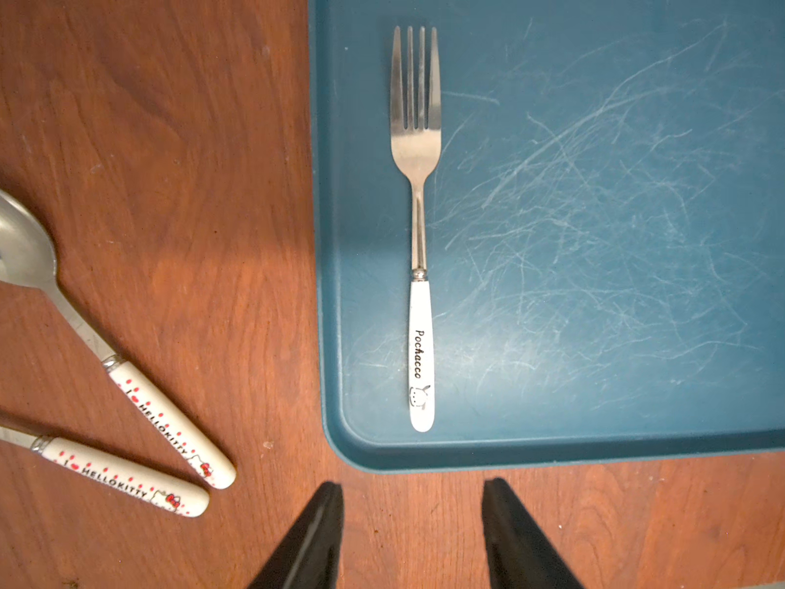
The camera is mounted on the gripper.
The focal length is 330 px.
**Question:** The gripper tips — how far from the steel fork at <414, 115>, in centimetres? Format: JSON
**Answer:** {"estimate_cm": 13.9}

